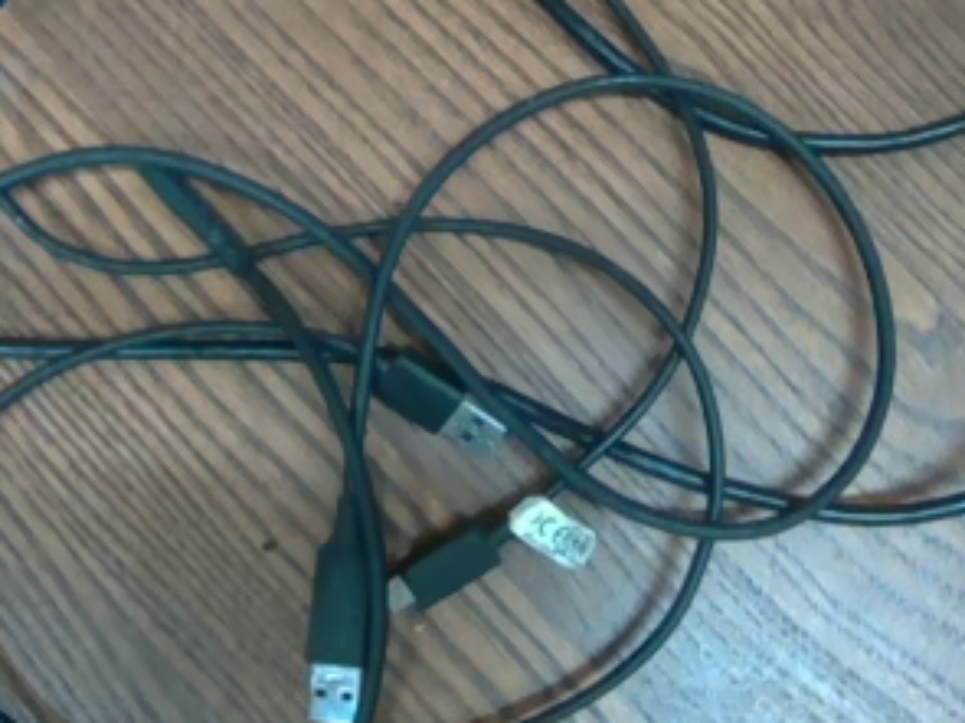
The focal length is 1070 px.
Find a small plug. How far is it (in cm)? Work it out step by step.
Position in the image: (420, 394)
Edge pixels: (381, 367), (496, 444)
Apparent size = sqrt((496 - 381)^2 + (444 - 367)^2) = 138 px
Actual size ≈ 3.1 cm
Distance = focal length * actual size / apparent size = 1070 * 3.1 / 138 = 24.0 cm
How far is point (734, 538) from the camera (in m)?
0.243
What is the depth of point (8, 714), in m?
0.234
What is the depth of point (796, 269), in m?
0.263
